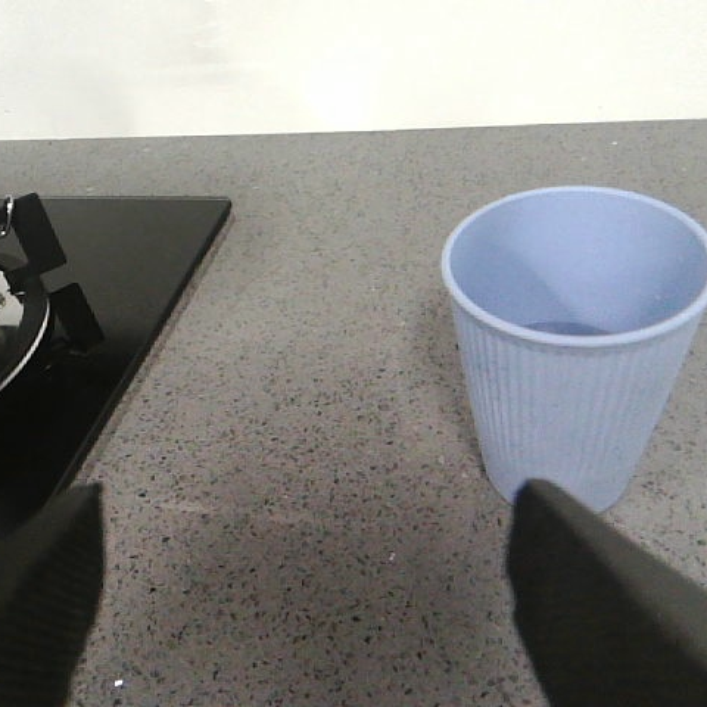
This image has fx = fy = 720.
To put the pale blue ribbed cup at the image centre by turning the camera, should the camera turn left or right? right
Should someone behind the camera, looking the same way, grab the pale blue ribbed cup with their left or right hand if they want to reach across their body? left
